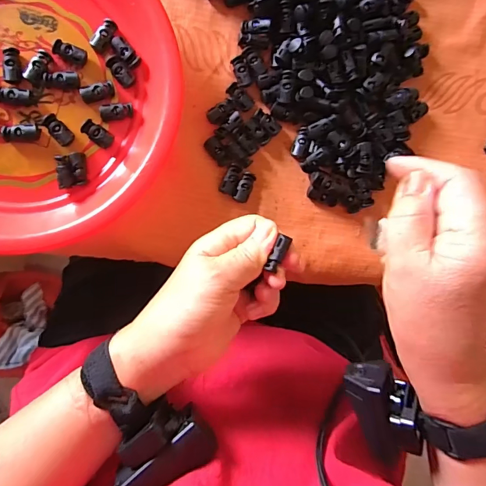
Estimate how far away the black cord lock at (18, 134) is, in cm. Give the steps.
Opposite edges: (0, 133), (41, 133)
Real size: about 3.3 cm
Size in pixels = 41 - 0 = 41 px
Focal length: about 400 px
Distance = focal length * real size / size in pixels = 400 * 3.3 / 41 = 32.2 cm
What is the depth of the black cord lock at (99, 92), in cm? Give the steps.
Opposite edges: (80, 96), (114, 89)
Real size: about 2.9 cm
Size in pixels = sqrt((114 - 80)^2 + (96 - 89)^2) = 35 px
Distance = focal length * real size / size in pixels = 400 * 2.9 / 35 = 33.1 cm
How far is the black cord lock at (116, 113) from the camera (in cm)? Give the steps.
Opposite edges: (99, 115), (133, 109)
Real size: about 2.8 cm
Size in pixels = sqrt((133 - 99)^2 + (115 - 109)^2) = 35 px
Distance = focal length * real size / size in pixels = 400 * 2.8 / 35 = 32.0 cm
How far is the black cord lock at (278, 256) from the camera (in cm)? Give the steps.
Opposite edges: (287, 235), (269, 273)
Real size: about 2.9 cm
Size in pixels = sqrt((287 - 269)^2 + (273 - 235)^2) = 42 px
Distance = focal length * real size / size in pixels = 400 * 2.9 / 42 = 27.6 cm
